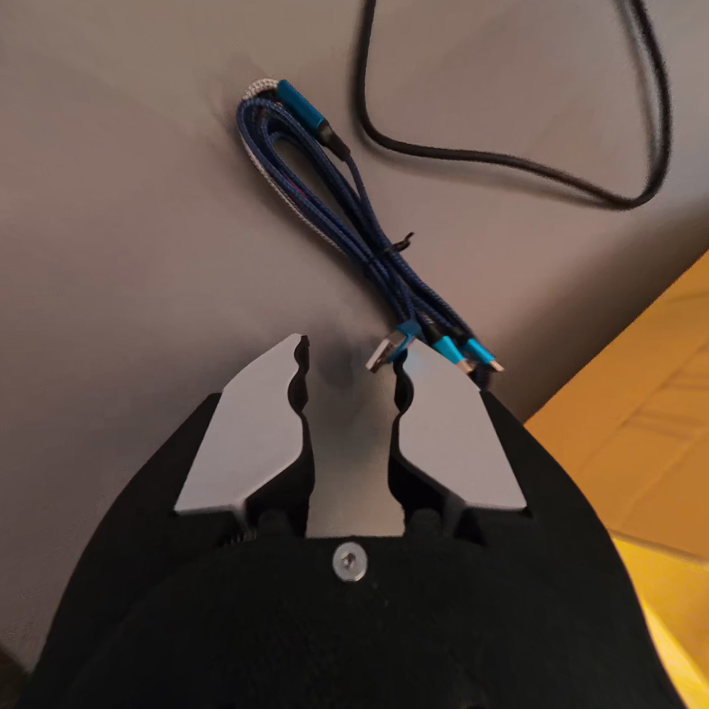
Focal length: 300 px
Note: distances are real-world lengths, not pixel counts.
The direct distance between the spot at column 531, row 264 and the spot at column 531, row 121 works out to 8.2 centimetres.
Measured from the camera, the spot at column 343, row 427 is 15.7 centimetres away.
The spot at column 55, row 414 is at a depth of 13.7 centimetres.
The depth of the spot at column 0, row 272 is 13.4 centimetres.
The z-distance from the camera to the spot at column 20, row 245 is 13.5 centimetres.
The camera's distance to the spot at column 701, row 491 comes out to 8.3 centimetres.
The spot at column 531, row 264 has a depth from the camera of 17.1 centimetres.
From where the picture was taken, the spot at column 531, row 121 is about 17.0 centimetres away.
